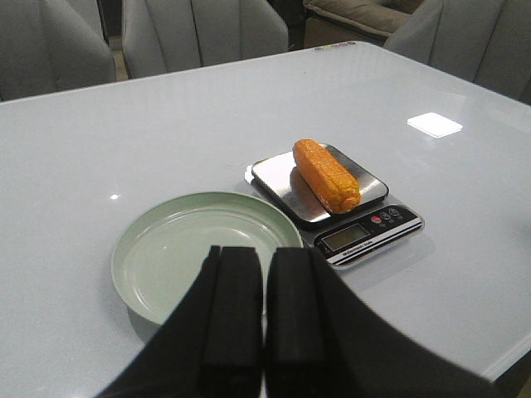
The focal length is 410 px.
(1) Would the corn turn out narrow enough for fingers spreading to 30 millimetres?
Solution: no
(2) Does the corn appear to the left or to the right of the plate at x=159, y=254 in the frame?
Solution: right
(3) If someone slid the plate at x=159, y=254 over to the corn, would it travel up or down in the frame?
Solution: up
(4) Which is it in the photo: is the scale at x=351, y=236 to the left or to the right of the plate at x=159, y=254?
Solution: right
